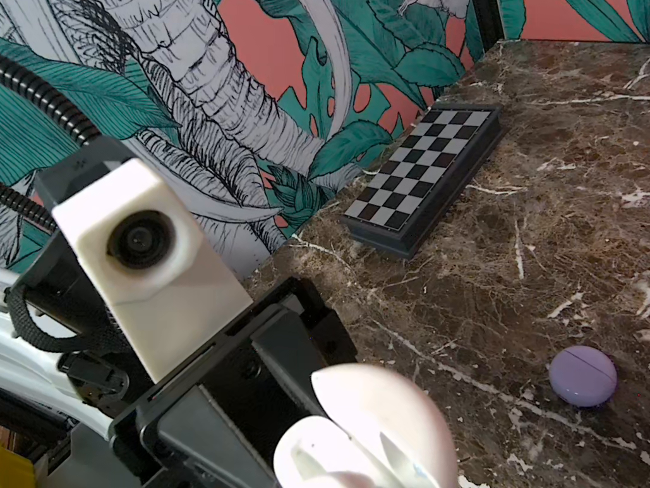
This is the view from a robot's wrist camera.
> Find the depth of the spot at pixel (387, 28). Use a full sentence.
In camera coordinates, the spot at pixel (387, 28) has a depth of 29.2 in.
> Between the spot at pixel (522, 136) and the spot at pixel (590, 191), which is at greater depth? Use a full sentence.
Seen from the camera, of the spot at pixel (522, 136) and the spot at pixel (590, 191) the further one is the spot at pixel (522, 136).
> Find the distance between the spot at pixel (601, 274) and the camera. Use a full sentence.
Measured from the camera, the spot at pixel (601, 274) is 16.4 in away.
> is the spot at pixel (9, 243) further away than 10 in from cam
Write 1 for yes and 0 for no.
1
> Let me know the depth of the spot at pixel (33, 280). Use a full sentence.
The z-distance from the camera to the spot at pixel (33, 280) is 7.9 in.
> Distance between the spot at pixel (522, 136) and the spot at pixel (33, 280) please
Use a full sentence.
The distance of the spot at pixel (522, 136) from the spot at pixel (33, 280) is about 23.7 in.
